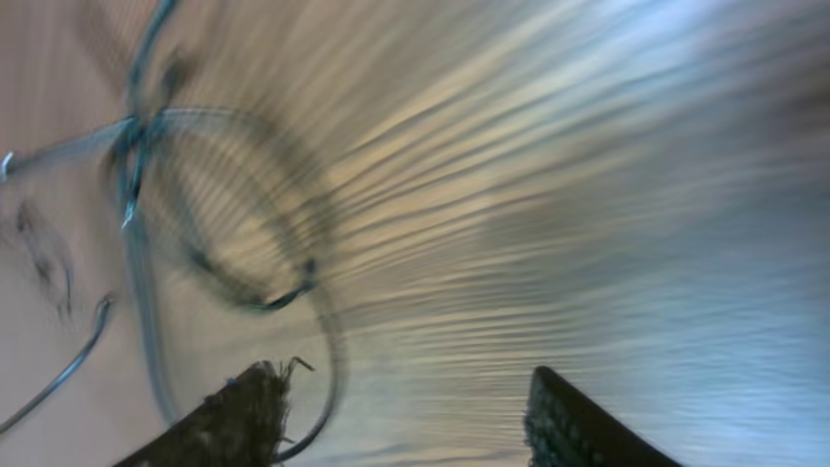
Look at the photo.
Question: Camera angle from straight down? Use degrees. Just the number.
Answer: 42

